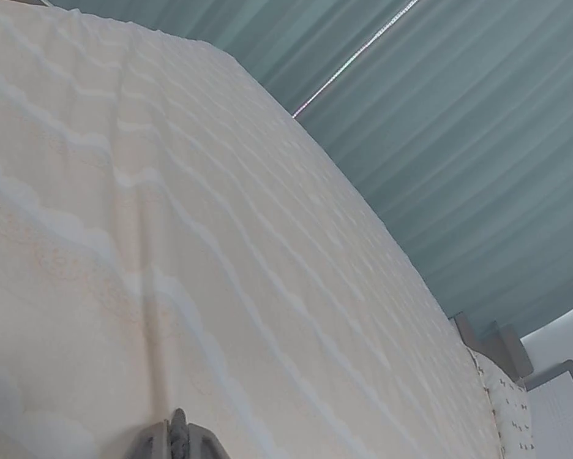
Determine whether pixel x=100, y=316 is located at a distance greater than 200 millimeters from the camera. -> No.
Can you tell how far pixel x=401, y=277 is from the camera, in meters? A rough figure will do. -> Roughly 0.88 meters.
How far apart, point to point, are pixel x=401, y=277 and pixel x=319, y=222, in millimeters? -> Roughly 456 millimeters.
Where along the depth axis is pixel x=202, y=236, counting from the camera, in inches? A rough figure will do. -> Roughly 10 inches.
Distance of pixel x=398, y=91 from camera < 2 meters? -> Yes.
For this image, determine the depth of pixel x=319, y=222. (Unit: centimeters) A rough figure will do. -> Roughly 53 centimeters.
